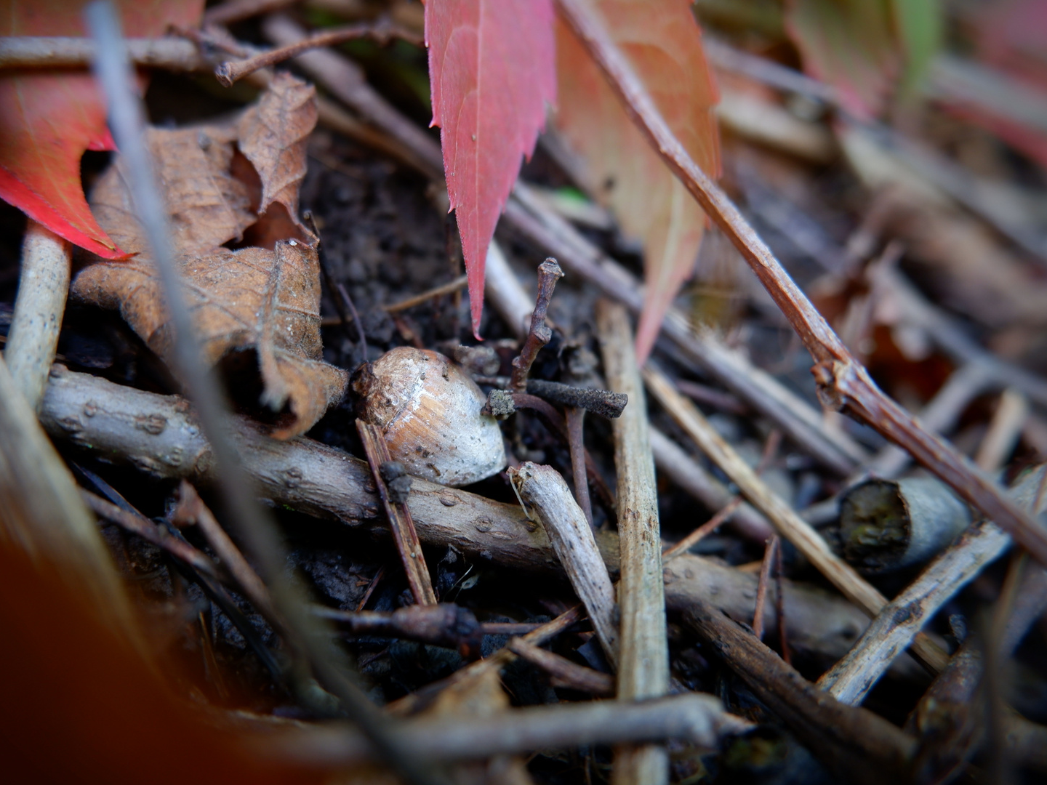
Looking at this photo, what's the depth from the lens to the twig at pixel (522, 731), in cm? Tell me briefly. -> About 7.3 cm from the camera.
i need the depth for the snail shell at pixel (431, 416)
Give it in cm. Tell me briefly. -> 9.5 cm or so.
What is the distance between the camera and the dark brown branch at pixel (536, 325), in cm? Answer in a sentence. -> Its depth is about 9.6 cm.
